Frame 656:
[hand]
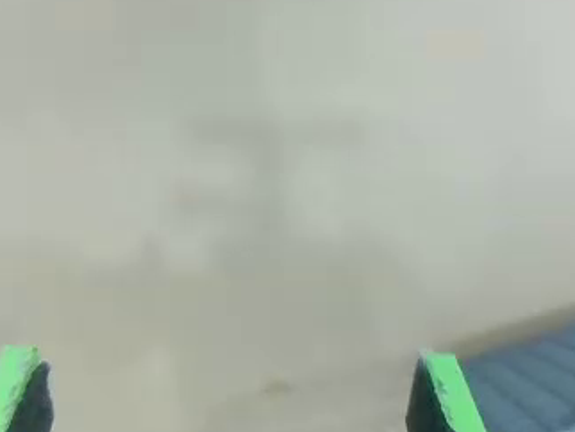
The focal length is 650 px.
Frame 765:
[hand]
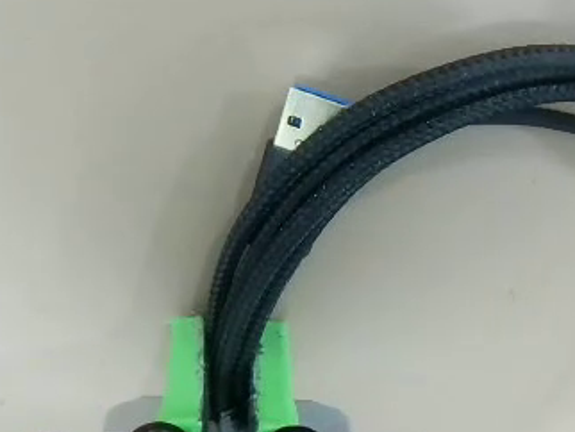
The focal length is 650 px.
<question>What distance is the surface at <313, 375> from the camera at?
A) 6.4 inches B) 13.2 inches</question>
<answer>A</answer>
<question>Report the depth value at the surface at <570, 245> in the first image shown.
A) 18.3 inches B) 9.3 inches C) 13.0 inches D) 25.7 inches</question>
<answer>C</answer>
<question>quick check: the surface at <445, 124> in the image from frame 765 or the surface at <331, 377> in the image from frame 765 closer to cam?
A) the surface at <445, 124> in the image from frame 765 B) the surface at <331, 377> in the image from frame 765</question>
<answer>A</answer>
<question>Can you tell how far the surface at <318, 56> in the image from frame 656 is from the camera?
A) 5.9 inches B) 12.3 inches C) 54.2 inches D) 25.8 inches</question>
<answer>B</answer>
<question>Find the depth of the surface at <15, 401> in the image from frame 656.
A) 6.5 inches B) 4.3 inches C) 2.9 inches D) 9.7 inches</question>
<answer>B</answer>
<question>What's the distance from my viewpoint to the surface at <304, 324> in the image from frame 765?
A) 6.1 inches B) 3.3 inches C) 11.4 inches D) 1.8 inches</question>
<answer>A</answer>
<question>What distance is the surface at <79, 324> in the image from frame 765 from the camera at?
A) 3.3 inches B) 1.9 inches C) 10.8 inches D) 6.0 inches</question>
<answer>D</answer>
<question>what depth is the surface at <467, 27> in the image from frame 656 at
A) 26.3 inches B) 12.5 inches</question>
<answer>B</answer>
